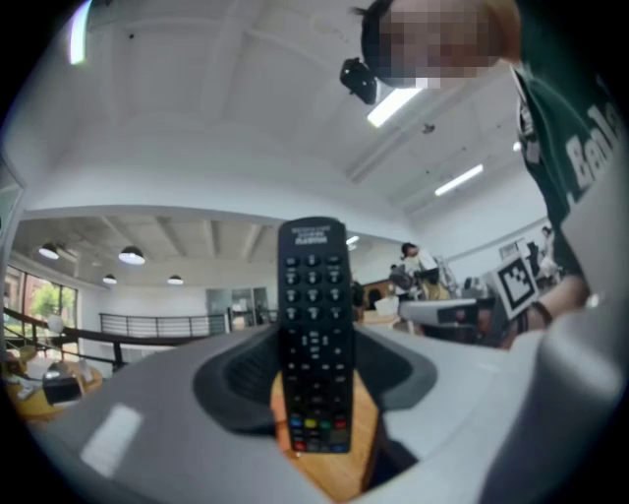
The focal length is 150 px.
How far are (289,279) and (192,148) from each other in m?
2.323

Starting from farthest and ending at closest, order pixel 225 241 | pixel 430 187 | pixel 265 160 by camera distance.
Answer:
pixel 225 241 > pixel 430 187 > pixel 265 160

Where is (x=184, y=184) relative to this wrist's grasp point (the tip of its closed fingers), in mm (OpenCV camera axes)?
(-1361, -753, 1042)

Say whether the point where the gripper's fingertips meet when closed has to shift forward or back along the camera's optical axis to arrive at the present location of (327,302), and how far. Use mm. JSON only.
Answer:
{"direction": "back", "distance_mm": 19}

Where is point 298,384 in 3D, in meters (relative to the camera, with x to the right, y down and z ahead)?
(-0.012, 0.089, 0.080)

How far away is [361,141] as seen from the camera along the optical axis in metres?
2.251

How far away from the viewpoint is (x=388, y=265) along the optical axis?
5002 millimetres

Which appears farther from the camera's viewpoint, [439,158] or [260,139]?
[439,158]

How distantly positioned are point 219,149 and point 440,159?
14.117 feet

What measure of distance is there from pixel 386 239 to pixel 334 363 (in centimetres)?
323.0

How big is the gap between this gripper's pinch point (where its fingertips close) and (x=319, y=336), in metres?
0.023

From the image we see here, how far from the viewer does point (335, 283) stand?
0.094 meters

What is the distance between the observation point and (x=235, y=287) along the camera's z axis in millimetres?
6197

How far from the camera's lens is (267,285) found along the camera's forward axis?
7150 millimetres

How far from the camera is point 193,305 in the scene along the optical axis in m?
4.810

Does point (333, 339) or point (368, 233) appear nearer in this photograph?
point (333, 339)

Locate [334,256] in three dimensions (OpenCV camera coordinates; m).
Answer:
(0.013, 0.003, 0.096)

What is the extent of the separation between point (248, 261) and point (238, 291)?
1.673 meters

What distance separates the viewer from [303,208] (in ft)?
6.240

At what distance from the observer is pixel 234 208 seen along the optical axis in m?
1.395

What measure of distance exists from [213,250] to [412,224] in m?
7.065

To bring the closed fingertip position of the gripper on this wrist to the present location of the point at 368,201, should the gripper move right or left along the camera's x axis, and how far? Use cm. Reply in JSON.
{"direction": "right", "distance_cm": 111.3}

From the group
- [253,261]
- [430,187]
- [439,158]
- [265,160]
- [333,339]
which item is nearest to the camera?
[333,339]

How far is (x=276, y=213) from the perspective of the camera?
5.442ft

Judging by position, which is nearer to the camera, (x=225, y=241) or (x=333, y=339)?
(x=333, y=339)

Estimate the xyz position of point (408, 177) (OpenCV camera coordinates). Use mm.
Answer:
(2275, -1833, 3065)

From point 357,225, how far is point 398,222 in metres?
1.802
